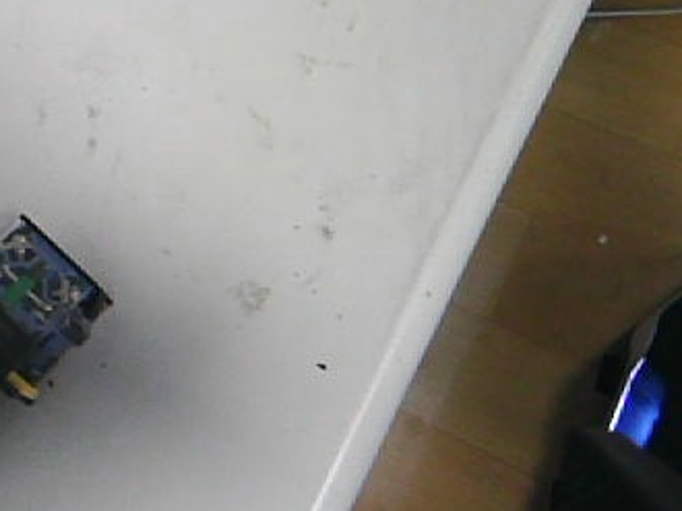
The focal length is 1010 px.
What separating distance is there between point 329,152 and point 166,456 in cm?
10.8

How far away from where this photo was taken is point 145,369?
318mm

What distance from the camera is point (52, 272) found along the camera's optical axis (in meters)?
0.297

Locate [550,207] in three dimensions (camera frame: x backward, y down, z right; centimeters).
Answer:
(-112.8, -5.3, 23.0)

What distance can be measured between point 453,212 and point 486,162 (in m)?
0.020

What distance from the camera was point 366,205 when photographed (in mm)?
326

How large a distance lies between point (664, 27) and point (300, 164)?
0.960 metres

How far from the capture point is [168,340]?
1.049 feet

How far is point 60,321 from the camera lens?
29.4cm

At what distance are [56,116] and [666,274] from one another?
0.894 meters

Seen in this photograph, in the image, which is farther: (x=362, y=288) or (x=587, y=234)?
(x=587, y=234)

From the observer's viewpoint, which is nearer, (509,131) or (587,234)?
(509,131)

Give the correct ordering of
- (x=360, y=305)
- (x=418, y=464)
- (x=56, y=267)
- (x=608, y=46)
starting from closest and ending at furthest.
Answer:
(x=56, y=267) < (x=360, y=305) < (x=418, y=464) < (x=608, y=46)

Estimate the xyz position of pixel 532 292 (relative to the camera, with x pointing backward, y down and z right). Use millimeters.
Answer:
(-1106, 39, 204)

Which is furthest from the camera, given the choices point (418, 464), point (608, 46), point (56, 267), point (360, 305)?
point (608, 46)

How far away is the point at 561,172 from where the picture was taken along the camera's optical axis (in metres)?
1.137

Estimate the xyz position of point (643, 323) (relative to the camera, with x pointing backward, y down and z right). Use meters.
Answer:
(-1.033, 0.066, 0.299)

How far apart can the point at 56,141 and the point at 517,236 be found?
32.97 inches

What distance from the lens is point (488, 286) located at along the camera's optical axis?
1.108m

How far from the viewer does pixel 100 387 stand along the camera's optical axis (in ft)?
1.041

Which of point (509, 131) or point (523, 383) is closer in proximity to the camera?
point (509, 131)

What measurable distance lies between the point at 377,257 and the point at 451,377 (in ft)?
2.561

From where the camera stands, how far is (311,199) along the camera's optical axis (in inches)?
12.88
